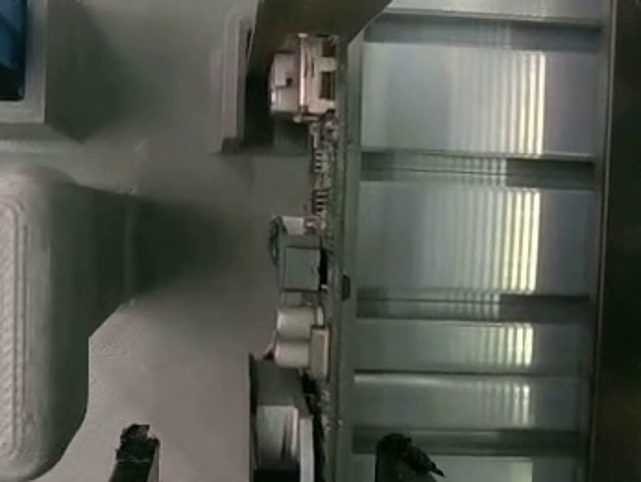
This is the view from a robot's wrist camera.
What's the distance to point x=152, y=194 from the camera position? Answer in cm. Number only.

19.9

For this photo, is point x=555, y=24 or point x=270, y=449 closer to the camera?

point x=270, y=449

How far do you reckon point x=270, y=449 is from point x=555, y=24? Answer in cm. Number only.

15.5

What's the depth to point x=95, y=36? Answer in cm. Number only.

19.5

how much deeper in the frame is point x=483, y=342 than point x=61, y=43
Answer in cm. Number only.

5.4

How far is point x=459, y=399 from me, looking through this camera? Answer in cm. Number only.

22.1

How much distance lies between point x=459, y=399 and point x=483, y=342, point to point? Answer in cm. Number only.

1.8

